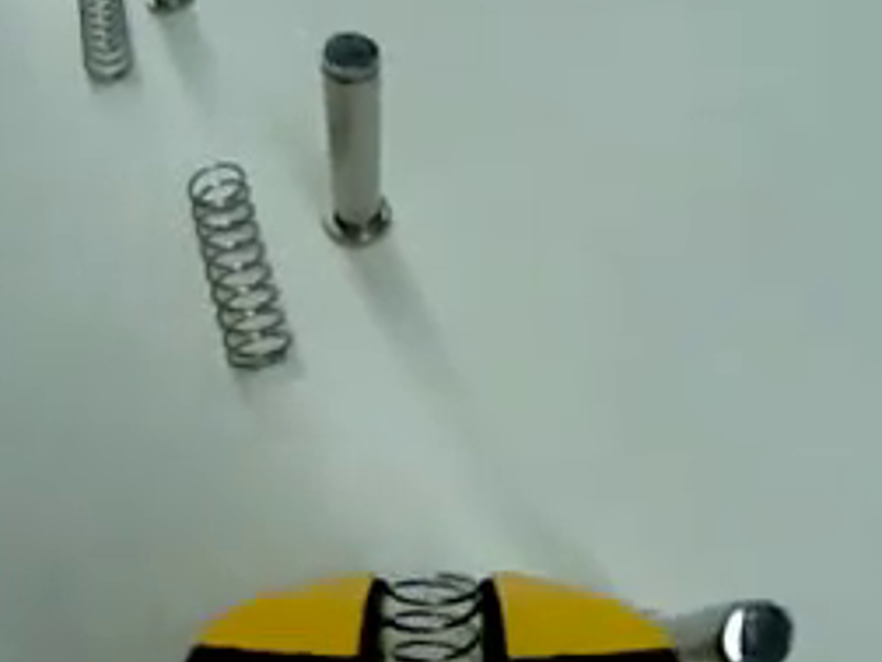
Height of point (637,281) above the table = 0.000 metres.
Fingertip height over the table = 0.021 metres.
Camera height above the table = 0.160 metres.
